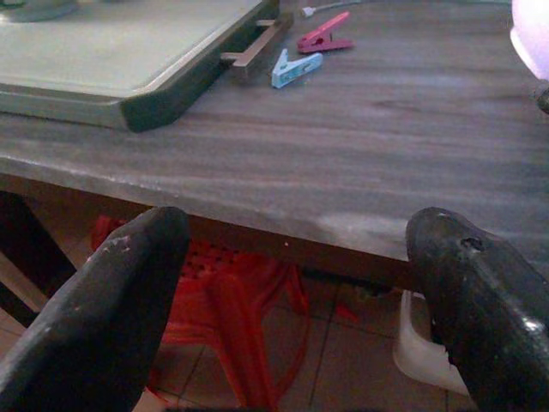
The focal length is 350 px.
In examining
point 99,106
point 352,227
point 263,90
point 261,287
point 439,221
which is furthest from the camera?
point 261,287

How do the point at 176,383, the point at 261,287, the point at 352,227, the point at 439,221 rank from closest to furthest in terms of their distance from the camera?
the point at 439,221 < the point at 352,227 < the point at 261,287 < the point at 176,383

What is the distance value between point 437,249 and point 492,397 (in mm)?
31

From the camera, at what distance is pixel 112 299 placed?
0.060 meters

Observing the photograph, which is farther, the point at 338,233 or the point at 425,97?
the point at 425,97

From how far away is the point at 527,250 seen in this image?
141mm

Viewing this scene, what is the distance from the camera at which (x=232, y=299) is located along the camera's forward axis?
442 mm

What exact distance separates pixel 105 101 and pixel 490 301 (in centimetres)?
22.4

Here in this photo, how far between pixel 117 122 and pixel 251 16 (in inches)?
7.18

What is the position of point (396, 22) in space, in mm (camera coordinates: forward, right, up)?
(352, 122, 186)

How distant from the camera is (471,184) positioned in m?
0.172

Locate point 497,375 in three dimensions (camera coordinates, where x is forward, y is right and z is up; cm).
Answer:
(6.2, 3.9, -3.0)

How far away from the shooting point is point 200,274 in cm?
42.0

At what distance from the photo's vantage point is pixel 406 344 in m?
0.693

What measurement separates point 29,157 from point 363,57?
25.6 cm

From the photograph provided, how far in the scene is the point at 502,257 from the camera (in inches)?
2.64

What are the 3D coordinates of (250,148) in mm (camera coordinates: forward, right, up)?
(206, -15, 34)

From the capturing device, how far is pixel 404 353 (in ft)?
2.365

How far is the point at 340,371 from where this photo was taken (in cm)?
79.4

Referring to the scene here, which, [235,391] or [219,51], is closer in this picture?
[219,51]

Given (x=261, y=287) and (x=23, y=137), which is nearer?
(x=23, y=137)

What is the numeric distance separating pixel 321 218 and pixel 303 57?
0.189 metres

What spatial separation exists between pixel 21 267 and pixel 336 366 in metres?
0.649
